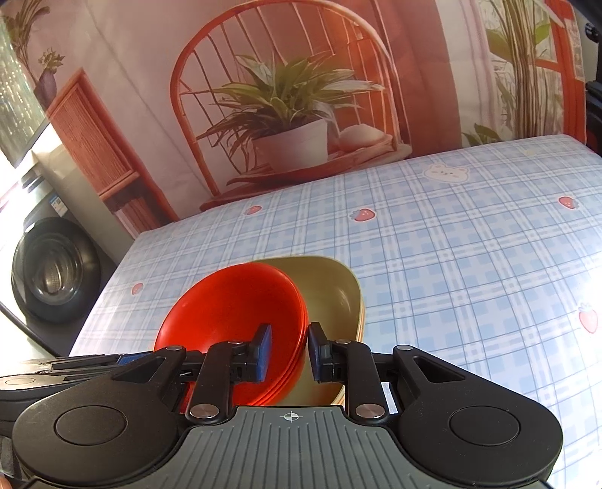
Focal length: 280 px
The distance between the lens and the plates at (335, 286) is 21.3cm.
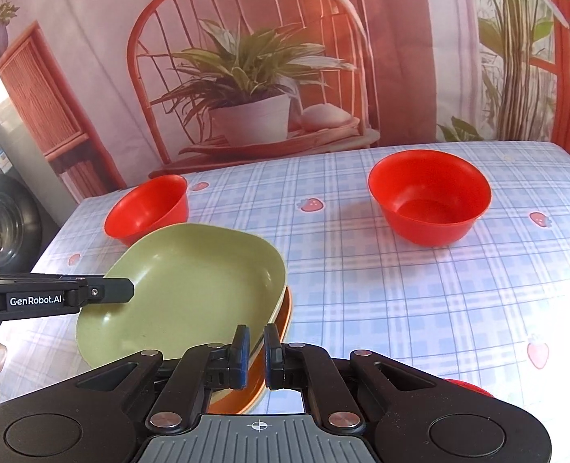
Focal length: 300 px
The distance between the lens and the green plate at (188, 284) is 20.3cm.
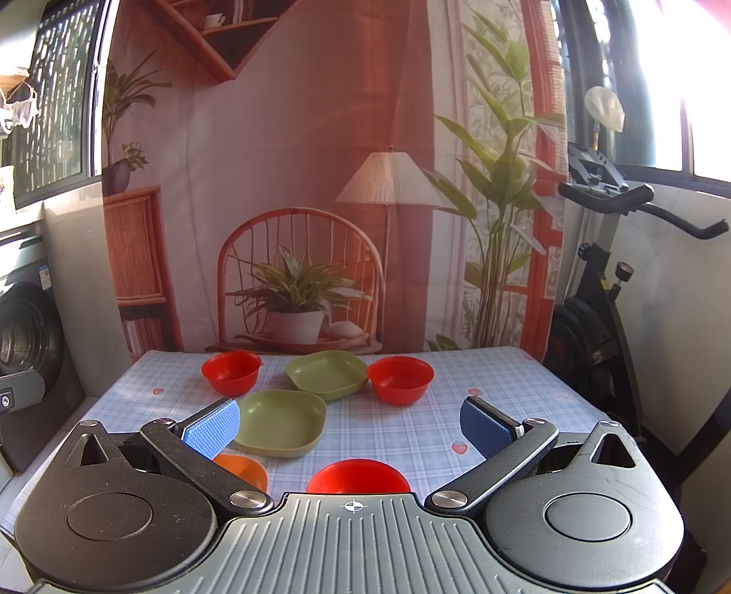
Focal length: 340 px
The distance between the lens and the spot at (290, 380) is 66.8cm.
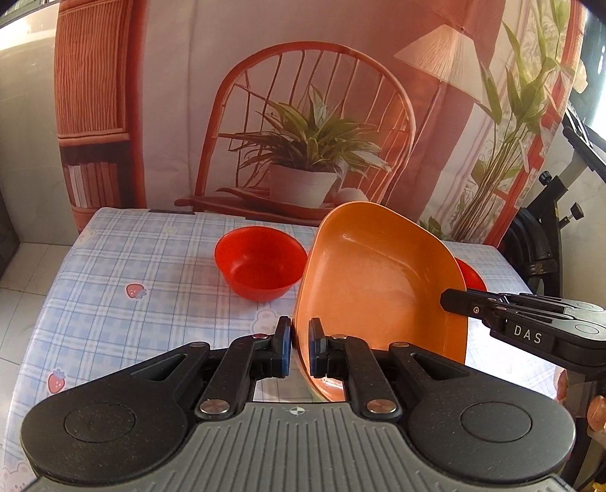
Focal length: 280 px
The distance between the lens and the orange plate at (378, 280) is 20.8cm.
